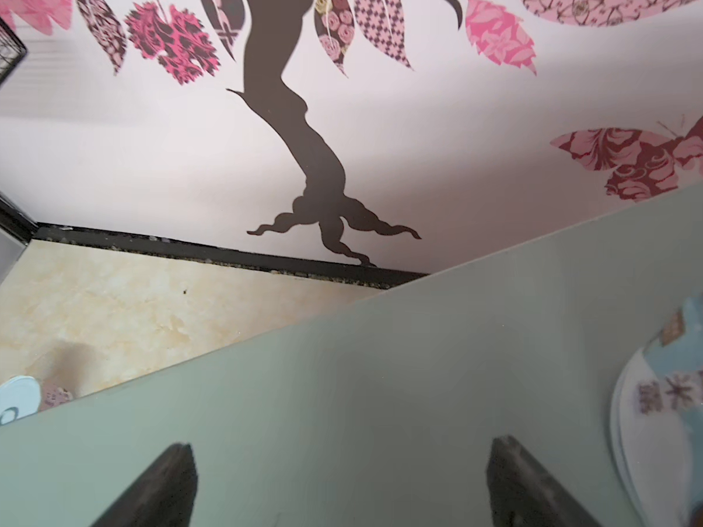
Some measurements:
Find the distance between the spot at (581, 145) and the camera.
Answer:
The spot at (581, 145) sits about 36.1 centimeters away.
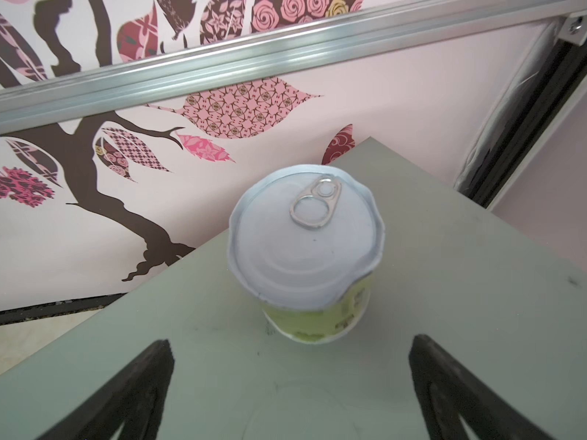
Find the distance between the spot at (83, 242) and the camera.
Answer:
The spot at (83, 242) sits about 46.7 centimeters away.
